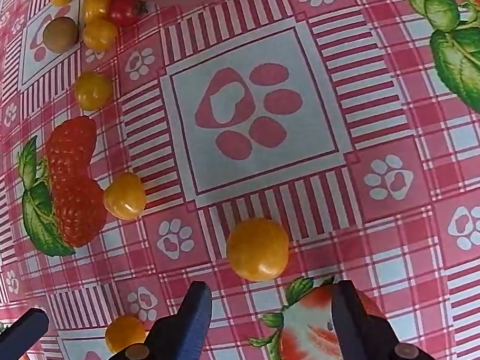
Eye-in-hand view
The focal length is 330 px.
From where this photo was taken, how far away is the round orange fruit? (in cm) Round it. -> roughly 12 cm
5.7 cm of clearance, enough for the round orange fruit? -> yes
